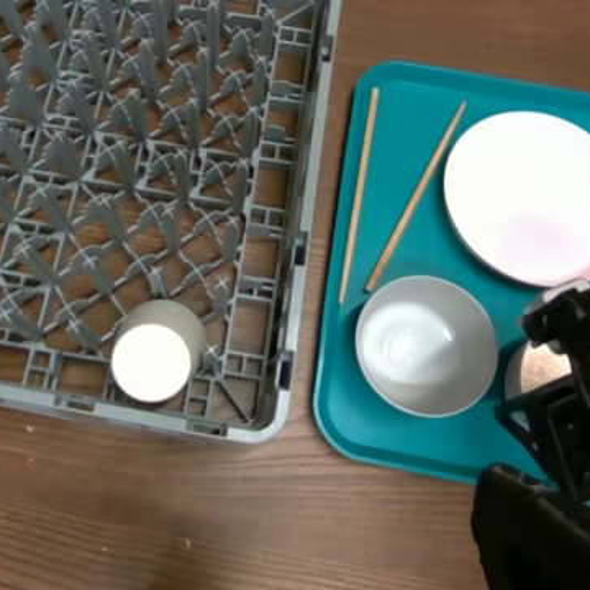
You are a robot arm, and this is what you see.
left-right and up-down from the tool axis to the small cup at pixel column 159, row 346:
left: 4.3 centimeters / down: 12.4 centimeters
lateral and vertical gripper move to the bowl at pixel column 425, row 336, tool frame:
right: 18.7 centimeters / down: 17.5 centimeters
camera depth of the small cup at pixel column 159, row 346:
37.4 centimeters
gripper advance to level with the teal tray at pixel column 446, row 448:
29.0 centimeters
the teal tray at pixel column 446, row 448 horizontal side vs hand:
right
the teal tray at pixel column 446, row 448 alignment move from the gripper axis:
right: 19.8 centimeters / down: 25.3 centimeters
